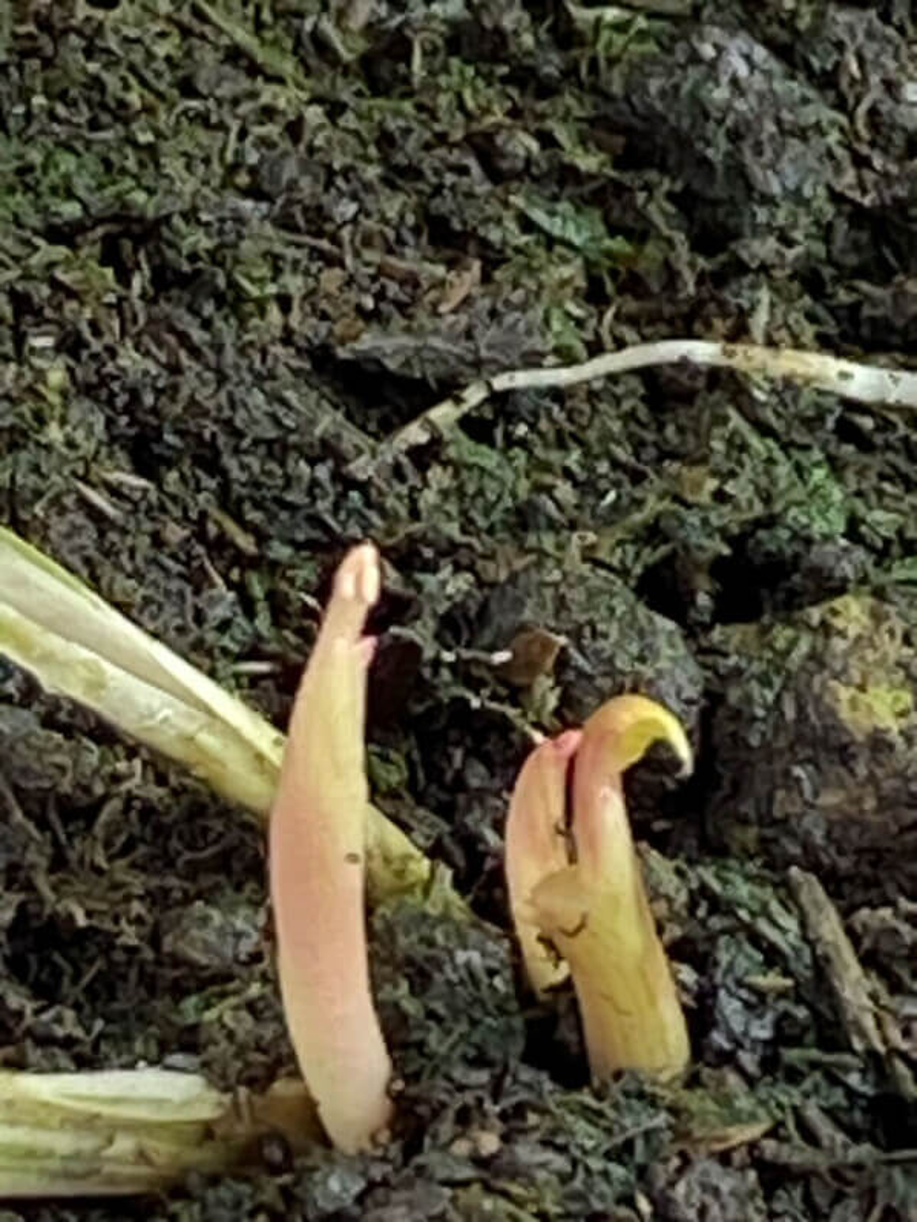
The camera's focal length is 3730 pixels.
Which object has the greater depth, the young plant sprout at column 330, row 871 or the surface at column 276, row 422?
The surface at column 276, row 422.
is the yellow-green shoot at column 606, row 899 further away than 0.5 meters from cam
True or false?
False.
